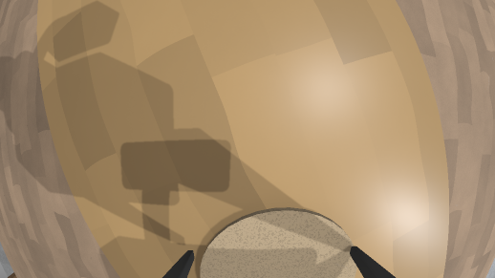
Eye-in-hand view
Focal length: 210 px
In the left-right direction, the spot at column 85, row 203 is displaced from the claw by 0.123 m left.
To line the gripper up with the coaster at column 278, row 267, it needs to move 0.003 m right.
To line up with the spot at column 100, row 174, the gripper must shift left.
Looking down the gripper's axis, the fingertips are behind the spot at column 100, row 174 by 0.009 m.
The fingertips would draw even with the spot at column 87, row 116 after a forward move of 0.009 m.
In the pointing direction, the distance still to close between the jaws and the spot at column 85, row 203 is 0.009 m.
